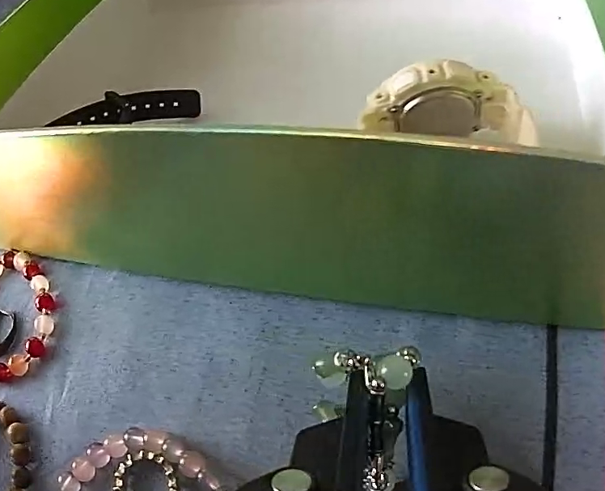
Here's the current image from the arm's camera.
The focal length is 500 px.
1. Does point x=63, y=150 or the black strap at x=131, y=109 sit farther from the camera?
The black strap at x=131, y=109.
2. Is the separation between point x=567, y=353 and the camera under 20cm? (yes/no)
Yes.
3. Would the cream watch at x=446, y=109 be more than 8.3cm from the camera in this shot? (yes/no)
Yes.
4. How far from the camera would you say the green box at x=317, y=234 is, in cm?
13.1cm.
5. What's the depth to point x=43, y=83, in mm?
233mm.
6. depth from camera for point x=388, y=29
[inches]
10.0in.
